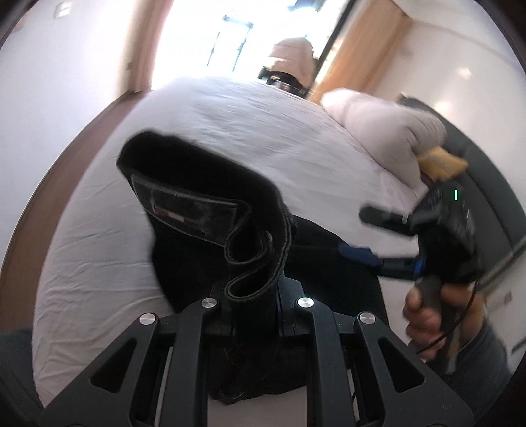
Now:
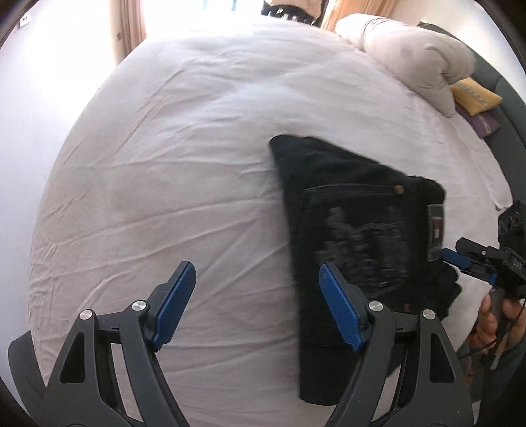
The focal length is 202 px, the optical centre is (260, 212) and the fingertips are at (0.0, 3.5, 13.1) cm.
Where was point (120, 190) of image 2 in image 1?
[149, 234]
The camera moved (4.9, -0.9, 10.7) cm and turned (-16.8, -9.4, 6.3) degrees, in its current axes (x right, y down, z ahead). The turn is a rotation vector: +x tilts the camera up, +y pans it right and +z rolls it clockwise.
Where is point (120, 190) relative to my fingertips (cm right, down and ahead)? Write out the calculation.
Same point in image 1: (149, 234)
Lens distortion: too large to triangulate
Depth ≈ 20.3 cm
Right of the camera ≈ -17.2 cm
Down from the camera ≈ -2.7 cm
From the fingertips = (right, down, depth) − fingertips = (-17.2, -2.7, 20.3) − (0.0, 3.5, 13.1) = (-17.2, -6.2, 7.2) cm
Would the fingertips close on that exact spot? no
